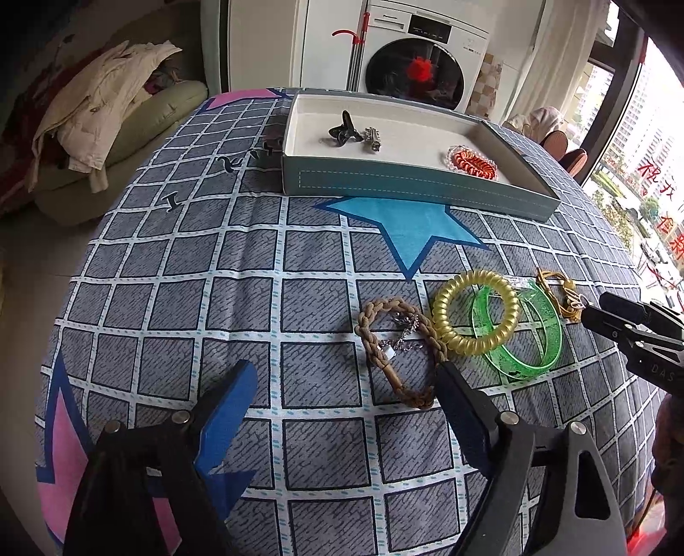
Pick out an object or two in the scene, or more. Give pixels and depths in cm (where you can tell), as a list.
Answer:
- gold coil tie [477, 312]
- green bangle [538, 337]
- orange coil hair tie [475, 164]
- silver chain [404, 331]
- brown braided bracelet [372, 344]
- teal box [410, 182]: 19.2 cm

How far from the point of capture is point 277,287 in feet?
0.49

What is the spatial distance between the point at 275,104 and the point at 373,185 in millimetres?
286

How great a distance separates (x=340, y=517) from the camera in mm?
87

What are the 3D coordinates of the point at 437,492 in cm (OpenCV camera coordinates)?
(4.5, 9.7, 9.5)

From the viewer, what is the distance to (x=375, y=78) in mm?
953

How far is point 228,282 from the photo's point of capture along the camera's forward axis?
146 millimetres

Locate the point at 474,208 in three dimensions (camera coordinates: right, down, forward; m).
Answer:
(0.124, -0.080, 0.221)

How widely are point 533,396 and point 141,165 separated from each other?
16.94 inches

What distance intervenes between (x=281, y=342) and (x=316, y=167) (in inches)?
4.88

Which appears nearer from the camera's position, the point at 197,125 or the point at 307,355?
the point at 307,355

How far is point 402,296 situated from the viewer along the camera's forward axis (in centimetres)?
15.6

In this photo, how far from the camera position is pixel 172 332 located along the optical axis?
12.6cm

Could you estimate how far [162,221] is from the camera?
0.567 ft

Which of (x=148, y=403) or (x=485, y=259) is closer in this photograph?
(x=148, y=403)

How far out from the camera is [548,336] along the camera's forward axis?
14.7cm

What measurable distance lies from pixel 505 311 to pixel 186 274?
0.20m

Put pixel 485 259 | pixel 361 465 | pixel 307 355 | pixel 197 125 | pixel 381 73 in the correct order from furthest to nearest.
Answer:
pixel 381 73 > pixel 197 125 > pixel 485 259 > pixel 307 355 > pixel 361 465
